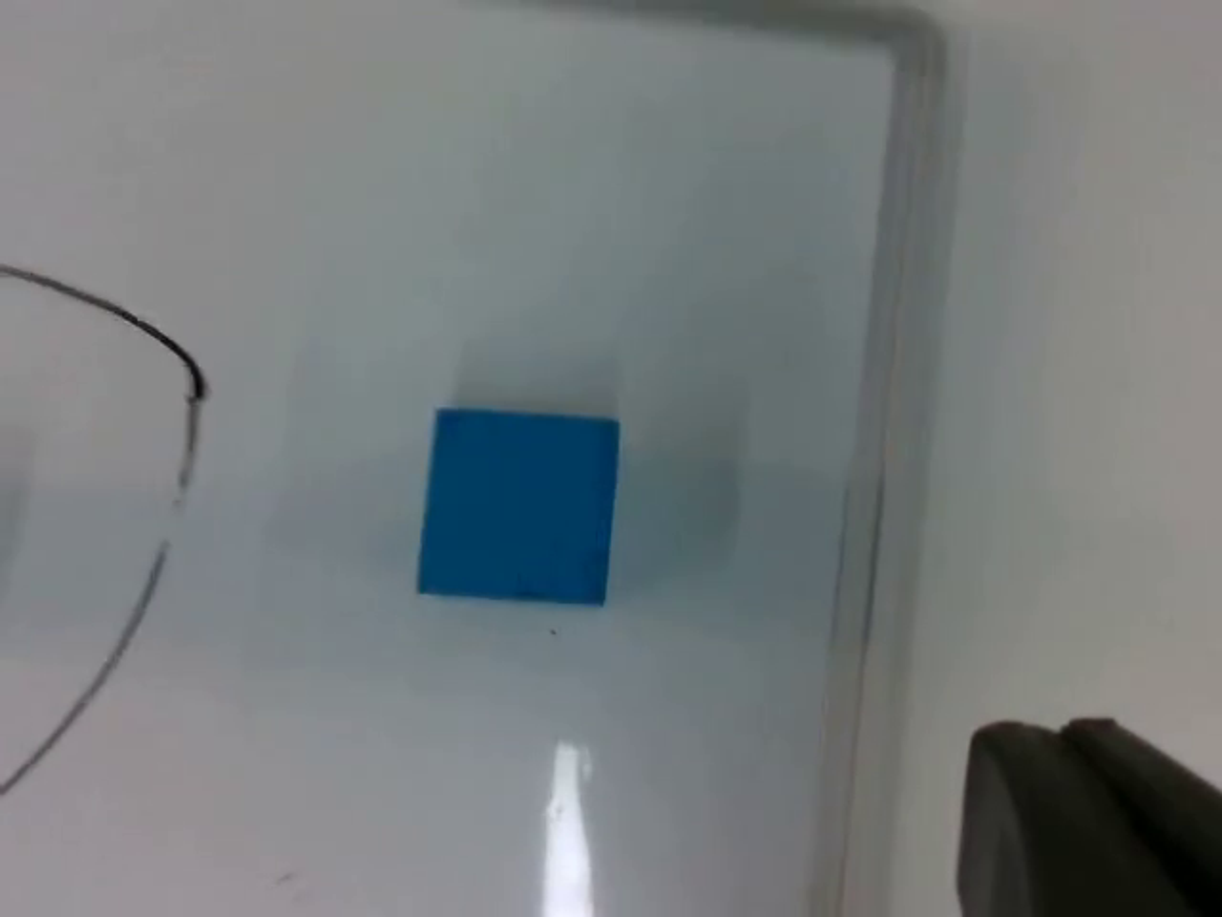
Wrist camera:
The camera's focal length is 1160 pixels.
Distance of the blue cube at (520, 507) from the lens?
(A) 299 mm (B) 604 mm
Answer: (A)
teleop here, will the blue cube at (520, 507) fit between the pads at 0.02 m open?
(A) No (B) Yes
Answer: (A)
